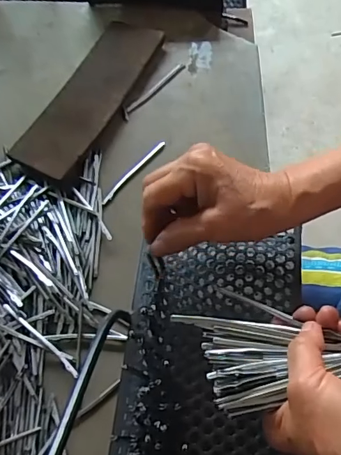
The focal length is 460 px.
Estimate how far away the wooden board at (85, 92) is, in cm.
57.2
